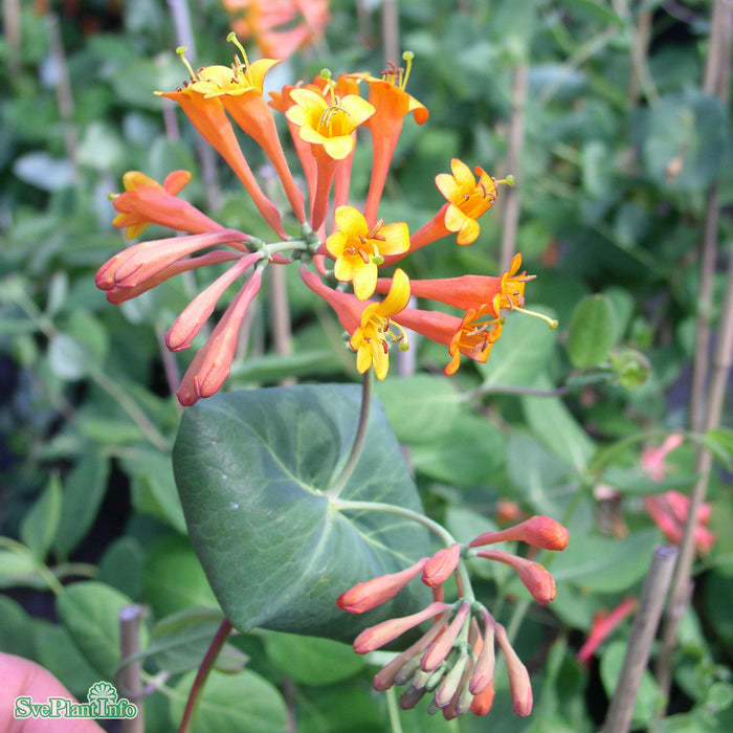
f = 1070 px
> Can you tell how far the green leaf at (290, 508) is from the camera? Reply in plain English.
Its depth is about 226 millimetres.
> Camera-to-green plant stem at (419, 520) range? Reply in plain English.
About 225 millimetres from the camera.
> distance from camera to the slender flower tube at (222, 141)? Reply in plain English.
Depth: 227 millimetres.
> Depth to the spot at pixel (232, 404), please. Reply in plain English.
That's 226 millimetres.
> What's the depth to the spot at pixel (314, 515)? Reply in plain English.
About 230 millimetres from the camera.
